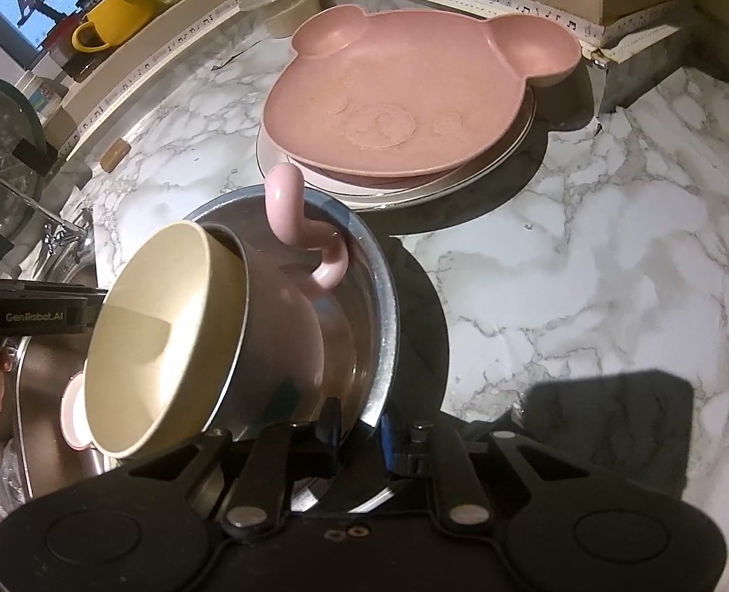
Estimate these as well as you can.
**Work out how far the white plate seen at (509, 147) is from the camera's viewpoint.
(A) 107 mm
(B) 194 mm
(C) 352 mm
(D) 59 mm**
B

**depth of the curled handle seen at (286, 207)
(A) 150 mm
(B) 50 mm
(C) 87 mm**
A

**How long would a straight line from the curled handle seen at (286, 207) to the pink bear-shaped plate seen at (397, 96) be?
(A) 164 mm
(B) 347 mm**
A

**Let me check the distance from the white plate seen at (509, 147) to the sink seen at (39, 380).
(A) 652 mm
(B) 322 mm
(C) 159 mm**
A

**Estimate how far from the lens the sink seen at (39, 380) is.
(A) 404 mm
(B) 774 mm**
A

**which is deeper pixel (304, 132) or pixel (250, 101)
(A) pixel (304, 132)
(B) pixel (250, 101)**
B

